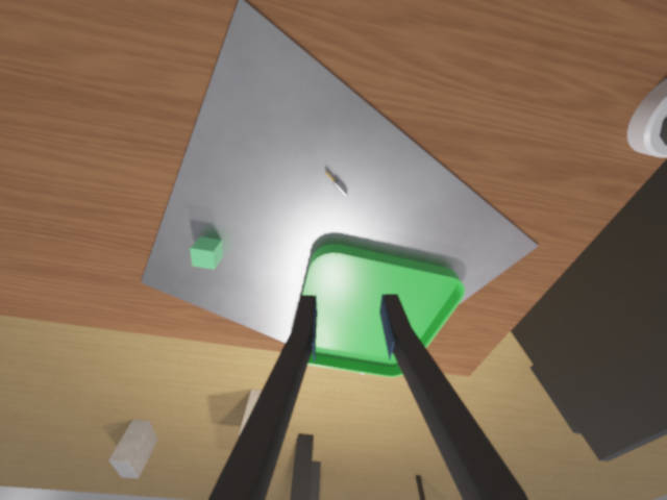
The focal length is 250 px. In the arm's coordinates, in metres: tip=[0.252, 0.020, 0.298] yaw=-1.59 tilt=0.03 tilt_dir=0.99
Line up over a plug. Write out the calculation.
Plug: at (337, 184)
Going straight down, the gripper lands at: (342, 183)
Error right in the picture ≈ -0.007 m
Error up in the picture ≈ 0.000 m
Picture right, in the arm's axes = (cos(yaw), sin(yaw)) = (cos(-1.59), sin(-1.59)) = (-0.019, -1.000)
Picture up, in the arm's axes = (-sin(yaw), cos(yaw)) = (1.000, -0.019)
Move = error right · picture right + error up · picture up = -0.007 · (-0.019, -1.000) + 0.000 · (1.000, -0.019) = (0.000, 0.007) m
New position = tip + move = (0.252, 0.020) + (0.000, 0.007) = (0.252, 0.027) m
Distance to move = √(0.000² + 0.007²) = 0.007 m
Lined up before the move (within 0.02 m)? 0.007 < 0.02, so yes
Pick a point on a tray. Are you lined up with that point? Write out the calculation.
Tray: at (360, 304)
Going straight down, the gripper lands at: (342, 183)
Error right in the picture ≈ 0.034 m
Error up in the picture ≈ -0.222 m
Picture right, in the arm's axes = (cos(yaw), sin(yaw)) = (cos(-1.59), sin(-1.59)) = (-0.019, -1.000)
Picture up, in the arm's axes = (-sin(yaw), cos(yaw)) = (1.000, -0.019)
Move = error right · picture right + error up · picture up = 0.034 · (-0.019, -1.000) + (-0.222) · (1.000, -0.019) = (-0.223, -0.030) m
New position = tip + move = (0.252, 0.020) + (-0.223, -0.030) = (0.029, -0.010) m
Distance to move = √((-0.223)² + (-0.030)²) = 0.225 m
Lined up (within 0.02 m)? 0.225 ≥ 0.02, so no
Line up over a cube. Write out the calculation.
Cube: at (206, 252)
Going straight down, the gripper lands at: (342, 183)
Error right in the picture ≈ -0.192 m
Error up in the picture ≈ -0.090 m
Picture right, in the arm's axes = (cos(yaw), sin(yaw)) = (cos(-1.59), sin(-1.59)) = (-0.019, -1.000)
Picture up, in the arm's axes = (-sin(yaw), cos(yaw)) = (1.000, -0.019)
Move = error right · picture right + error up · picture up = -0.192 · (-0.019, -1.000) + (-0.090) · (1.000, -0.019) = (-0.086, 0.194) m
New position = tip + move = (0.252, 0.020) + (-0.086, 0.194) = (0.166, 0.214) m
Distance to move = √((-0.086)² + 0.194²) = 0.212 m
Lined up before the move (within 0.02 m)? 0.212 ≥ 0.02, so no
